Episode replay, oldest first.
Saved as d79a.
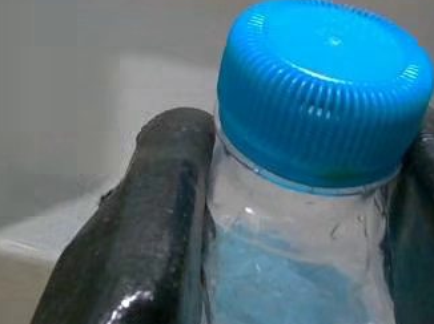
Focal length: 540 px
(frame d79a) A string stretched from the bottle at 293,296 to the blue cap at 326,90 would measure 4.0 cm.
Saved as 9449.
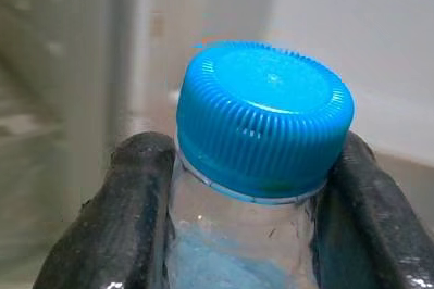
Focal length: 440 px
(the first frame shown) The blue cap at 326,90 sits 6.9 cm from the camera.
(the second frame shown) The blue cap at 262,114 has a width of 3.0 cm.
